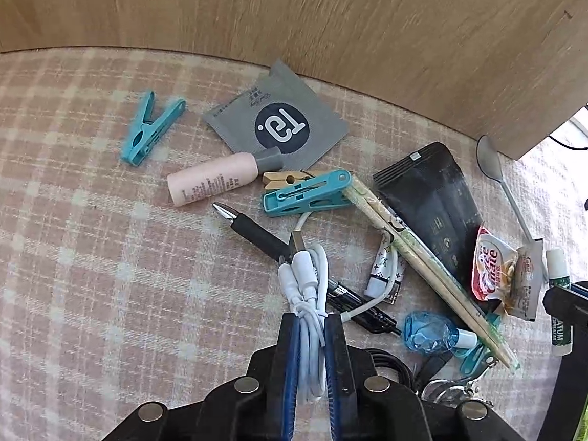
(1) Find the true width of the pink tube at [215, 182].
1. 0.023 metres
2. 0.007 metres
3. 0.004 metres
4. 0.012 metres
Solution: 1. 0.023 metres
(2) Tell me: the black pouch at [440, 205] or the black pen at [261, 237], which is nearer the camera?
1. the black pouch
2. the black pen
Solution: 2. the black pen
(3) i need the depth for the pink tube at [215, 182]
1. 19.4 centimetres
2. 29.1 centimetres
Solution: 1. 19.4 centimetres
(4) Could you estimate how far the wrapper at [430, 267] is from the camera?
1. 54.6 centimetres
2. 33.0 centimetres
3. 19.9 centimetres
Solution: 3. 19.9 centimetres
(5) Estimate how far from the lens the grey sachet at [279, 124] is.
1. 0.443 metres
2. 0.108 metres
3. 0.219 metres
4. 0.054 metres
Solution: 3. 0.219 metres
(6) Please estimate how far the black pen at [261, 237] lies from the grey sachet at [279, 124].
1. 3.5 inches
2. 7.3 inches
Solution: 1. 3.5 inches
